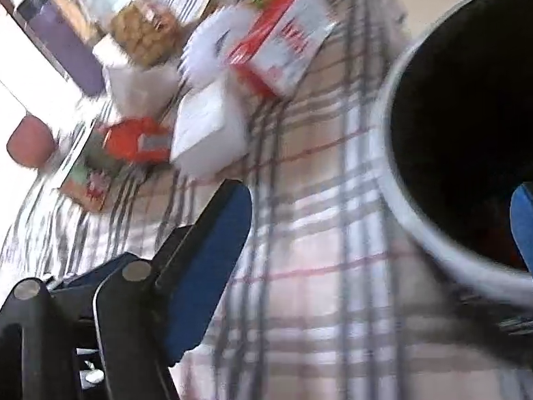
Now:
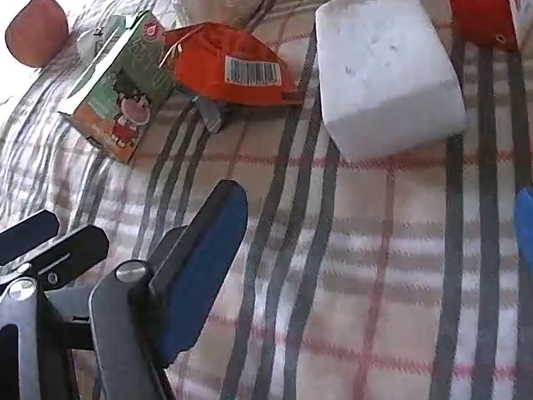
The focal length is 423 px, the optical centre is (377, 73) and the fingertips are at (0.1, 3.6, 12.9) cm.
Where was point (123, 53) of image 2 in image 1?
[87, 144]
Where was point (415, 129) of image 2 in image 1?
[217, 156]
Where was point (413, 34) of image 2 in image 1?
[215, 105]
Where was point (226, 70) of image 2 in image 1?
[139, 144]
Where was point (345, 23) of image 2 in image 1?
[191, 105]
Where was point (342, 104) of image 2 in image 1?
[179, 149]
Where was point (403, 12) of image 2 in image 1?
[215, 92]
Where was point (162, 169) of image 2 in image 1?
[117, 210]
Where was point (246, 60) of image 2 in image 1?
[151, 136]
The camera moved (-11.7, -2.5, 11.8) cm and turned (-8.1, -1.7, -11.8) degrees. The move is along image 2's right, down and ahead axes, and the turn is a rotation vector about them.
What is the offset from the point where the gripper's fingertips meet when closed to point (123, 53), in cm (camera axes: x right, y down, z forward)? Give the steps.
Match in image 1: (87, 144)
Lens distortion: too large to triangulate
Estimated depth ≈ 21.8 cm
Right of the camera ≈ -15.1 cm
Down from the camera ≈ -1.2 cm
Offset = (right, down, depth) − fingertips = (-15.1, -1.2, 21.8) − (0.1, 3.6, 12.9) = (-15.2, -4.8, 8.9) cm
Between the fingers? no
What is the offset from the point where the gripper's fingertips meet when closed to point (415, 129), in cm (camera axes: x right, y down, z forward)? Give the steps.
Match in image 1: (217, 156)
Lens distortion: too large to triangulate
Estimated depth ≈ 15.0 cm
Right of the camera = (x − centre x) × depth / focal length = (415 − 377) × 15.0 / 423 = 1.3 cm
Down from the camera = (y − centre y) × depth / focal length = (129 − 73) × 15.0 / 423 = 2.0 cm
Offset = (right, down, depth) − fingertips = (1.3, 2.0, 15.0) − (0.1, 3.6, 12.9) = (1.2, -1.6, 2.1) cm
Between the fingers? no
